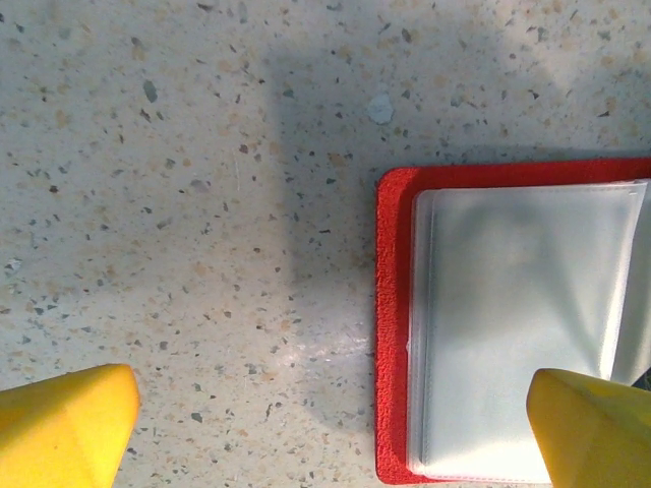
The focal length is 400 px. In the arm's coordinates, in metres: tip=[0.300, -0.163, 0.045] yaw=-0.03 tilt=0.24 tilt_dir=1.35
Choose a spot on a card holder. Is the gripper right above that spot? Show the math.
Card holder: at (521, 268)
Going straight down, the gripper lands at: (326, 325)
Gap right in the image: about 0.055 m
Gap up in the image: about 0.022 m
Image right, in the arm's axes = (cos(yaw), sin(yaw)) = (cos(-0.03), sin(-0.03)) = (1.000, -0.030)
Image up, in the arm's axes = (-sin(yaw), cos(yaw)) = (0.030, 1.000)
Move = gap right * image right + gap up * image up = 0.055 * (1.000, -0.030) + 0.022 * (0.030, 1.000) = (0.056, 0.020) m
Goal = tip + move = (0.300, -0.163) + (0.056, 0.020) = (0.356, -0.143) m
Distance to move = sqrt(0.056^2 + 0.020^2) = 0.059 m
Lined up (within 0.02 m)? 0.059 >= 0.02, so no
